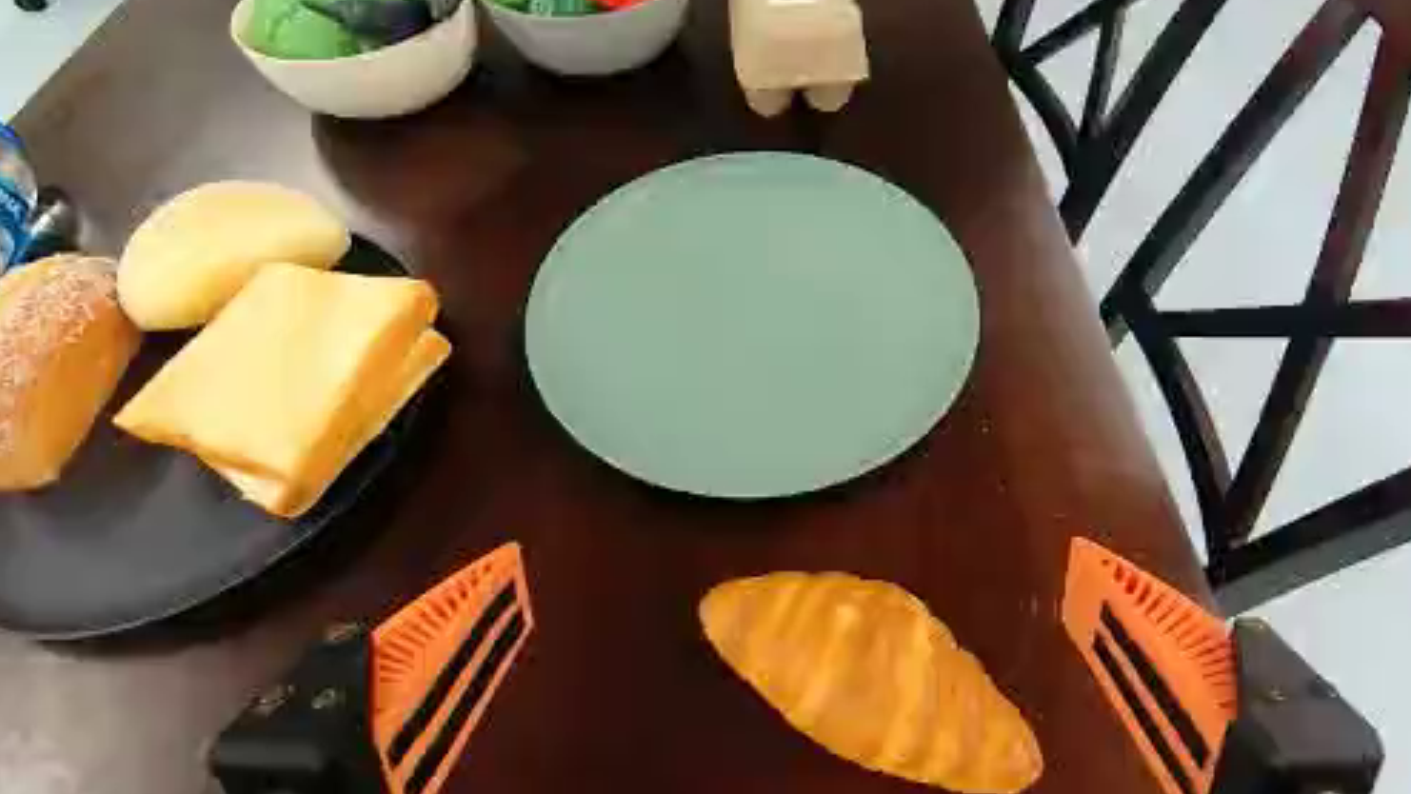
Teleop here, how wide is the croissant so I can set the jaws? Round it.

6 cm.

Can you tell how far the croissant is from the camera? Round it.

25 cm.

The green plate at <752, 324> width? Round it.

25 cm.

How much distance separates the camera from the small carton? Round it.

47 cm.

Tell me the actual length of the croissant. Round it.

11 cm.

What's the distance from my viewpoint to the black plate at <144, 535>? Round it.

32 cm.

